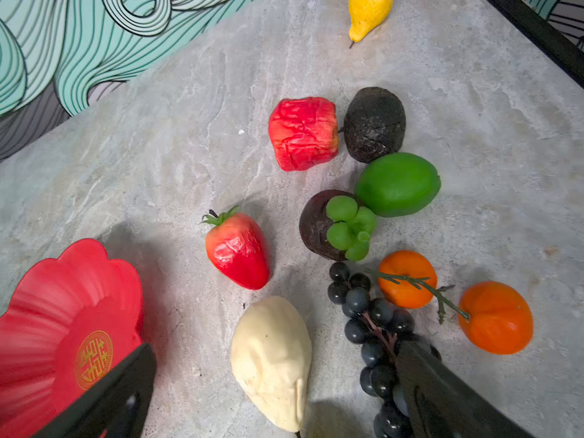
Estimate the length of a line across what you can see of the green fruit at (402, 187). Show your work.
True size ≈ 5.3 cm
Opposite edges: (373, 162), (423, 206)
Apparent size = sqrt((423 - 373)^2 + (206 - 162)^2) = 67 px
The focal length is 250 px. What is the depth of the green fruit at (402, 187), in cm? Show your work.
Depth = focal length * true size / apparent size = 250 * 5.3 / 67 = 19.8 cm
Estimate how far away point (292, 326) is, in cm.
19.4
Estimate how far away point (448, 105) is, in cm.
25.1
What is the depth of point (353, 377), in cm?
20.6
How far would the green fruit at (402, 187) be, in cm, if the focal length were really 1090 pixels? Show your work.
Depth = focal length * true size / apparent size = 1090 * 5.3 / 67 = 86.2 cm
